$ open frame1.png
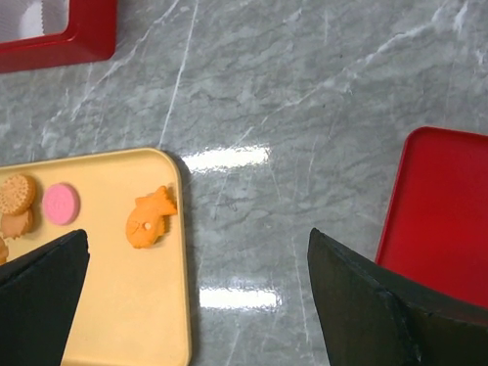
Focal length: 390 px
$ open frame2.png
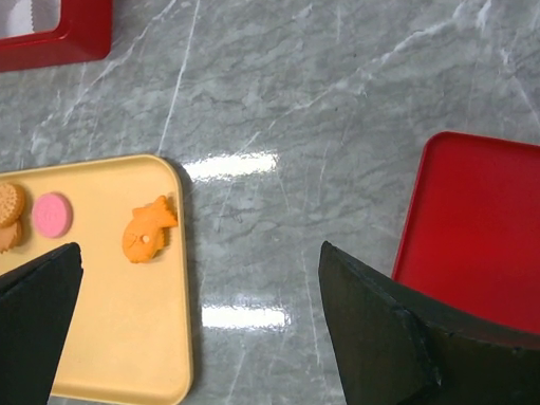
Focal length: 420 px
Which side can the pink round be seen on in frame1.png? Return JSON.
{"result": "left"}
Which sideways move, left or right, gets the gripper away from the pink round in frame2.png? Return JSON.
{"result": "right"}
